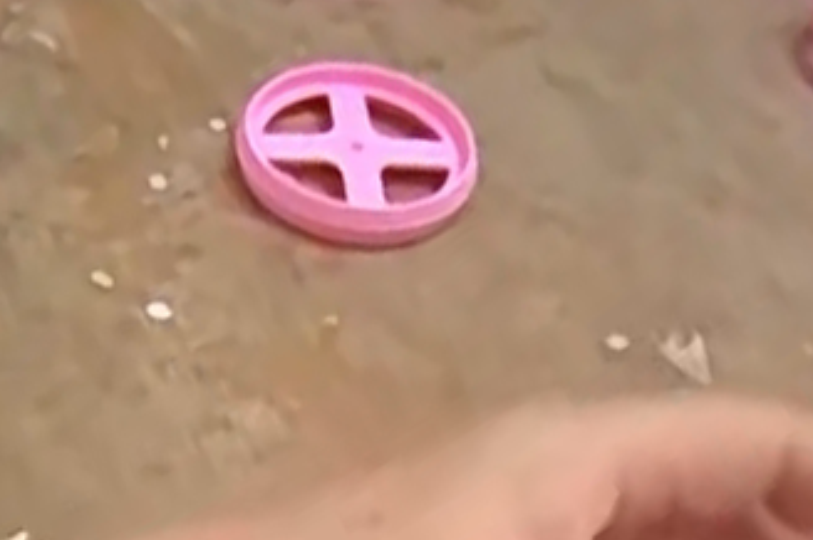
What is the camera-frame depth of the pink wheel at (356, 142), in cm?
45.3
